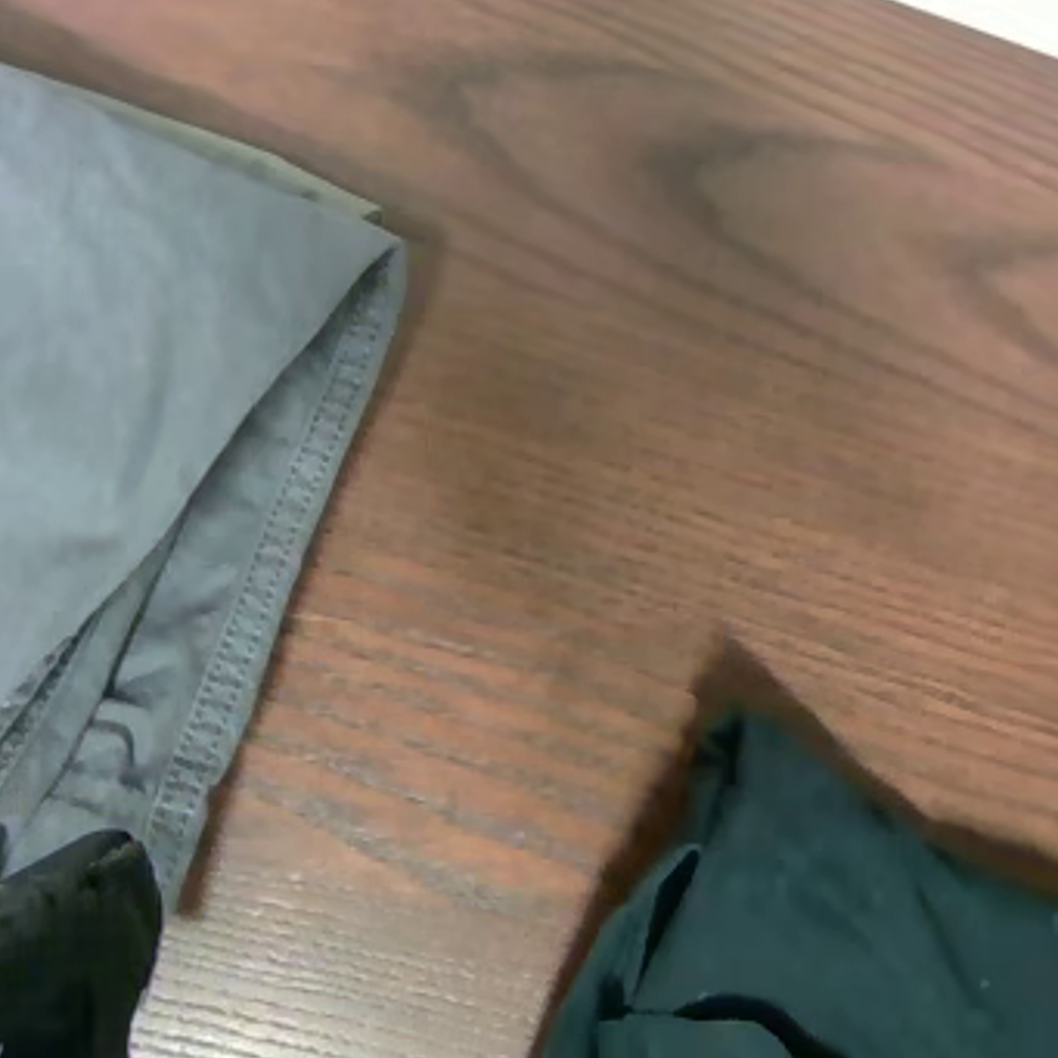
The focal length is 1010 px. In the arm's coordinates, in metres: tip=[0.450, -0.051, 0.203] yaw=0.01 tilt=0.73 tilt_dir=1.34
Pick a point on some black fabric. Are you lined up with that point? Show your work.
Black fabric: at (814, 954)
Going straight down, the gripper lands at: (474, 810)
Gap right in the image ≈ 0.102 m
Gap up in the image ≈ -0.041 m
Image right, in the arm's axes = (cos(yaw), sin(yaw)) = (cos(0.01), sin(0.01)) = (1.000, 0.010)
Image up, in the arm's axes = (-sin(yaw), cos(yaw)) = (-0.010, 1.000)
Move = gap right × image right + gap up × image up = 0.102 × (1.000, 0.010) + (-0.041) × (-0.010, 1.000) = (0.102, -0.040) m
New position = tip + move = (0.450, -0.051) + (0.102, -0.040) = (0.552, -0.091) m
Length of the move = √(0.102² + (-0.040)²) = 0.110 m
Lined up (within 0.02 m)? 0.110 ≥ 0.02, so no
